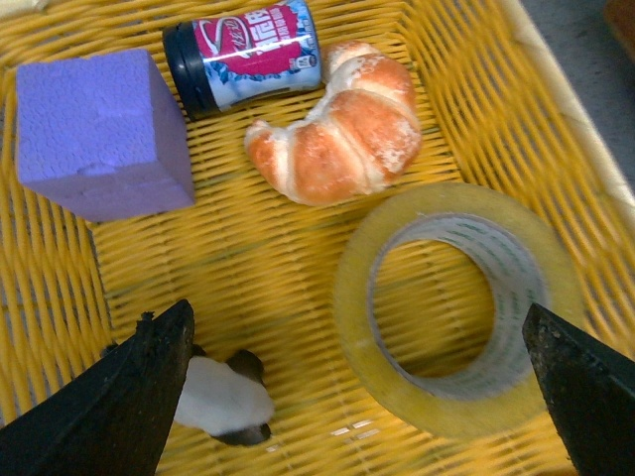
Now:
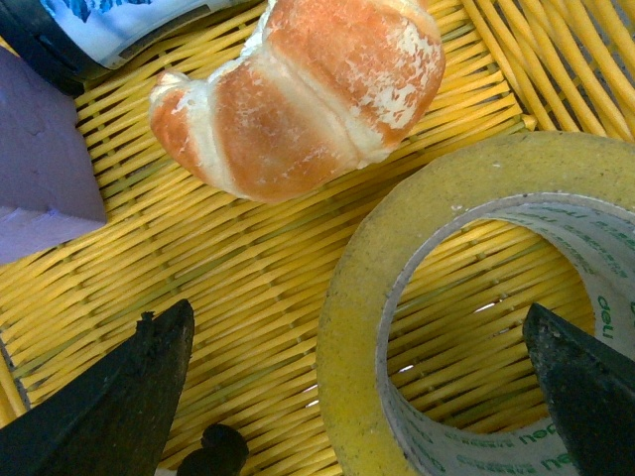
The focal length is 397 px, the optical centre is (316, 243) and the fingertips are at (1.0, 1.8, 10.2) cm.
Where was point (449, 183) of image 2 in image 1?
[417, 201]
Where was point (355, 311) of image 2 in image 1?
[359, 259]
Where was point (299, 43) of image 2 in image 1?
[349, 118]
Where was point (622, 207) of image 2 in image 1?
[502, 227]
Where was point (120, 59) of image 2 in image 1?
[229, 107]
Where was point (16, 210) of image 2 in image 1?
[169, 178]
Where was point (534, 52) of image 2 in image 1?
[472, 149]
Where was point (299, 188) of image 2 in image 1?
[330, 198]
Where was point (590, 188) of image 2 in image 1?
[487, 215]
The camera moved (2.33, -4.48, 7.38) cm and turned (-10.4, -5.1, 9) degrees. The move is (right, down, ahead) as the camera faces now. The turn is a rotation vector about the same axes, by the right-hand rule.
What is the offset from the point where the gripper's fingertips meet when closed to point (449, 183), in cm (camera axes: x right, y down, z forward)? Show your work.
Same point in image 1: (417, 201)
Lens distortion: small
Corrected for the turn = (417, 201) rotated by (10.4, 5.1, -9) degrees = (446, 104)
Disparity in y = 104 - 183 = -79 px
Pixels from centre = 104 - 243 = -139 px
Depth = (focal length · move down - pixels from centre · move ahead) / disparity = (397 · (-4.48) - (-139) · 7.38) / (-79) = (-1778.56 - (-1025.82)) / (-79) = -752.74 / (-79) = 9.5 cm
Right of the camera = (x - centre x) · depth / focal length = (449 - 316) · 9.5 / 397 = 3.2 cm
Down from the camera = (y - centre y) · depth / focal length = (183 - 243) · 9.5 / 397 = -1.4 cm
Offset = (right, down, depth) - fingertips = (3.2, -1.4, 9.5) - (1.0, 1.8, 10.2) = (2.2, -3.2, -0.7) cm
Would the fingertips close on that exact spot? no
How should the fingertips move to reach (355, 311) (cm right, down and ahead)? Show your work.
Same point in image 1: (359, 259)
Lens distortion: small
Corrected for the turn = (359, 259) rotated by (10.4, 5.1, -9) degrees = (392, 177)
Disparity in y = 177 - 311 = -134 px
Pixels from centre = 177 - 243 = -66 px
Depth = (focal length · move down - pixels from centre · move ahead) / disparity = (397 · (-4.48) - (-66) · 7.38) / (-134) = (-1778.56 - (-487.08)) / (-134) = -1291.48 / (-134) = 9.6 cm
Right of the camera = (x - centre x) · depth / focal length = (355 - 316) · 9.6 / 397 = 0.9 cm
Down from the camera = (y - centre y) · depth / focal length = (311 - 243) · 9.6 / 397 = 1.6 cm
Offset = (right, down, depth) - fingertips = (0.9, 1.6, 9.6) - (1.0, 1.8, 10.2) = (-0.1, -0.2, -0.6) cm
Would the fingertips close on that exact spot? yes
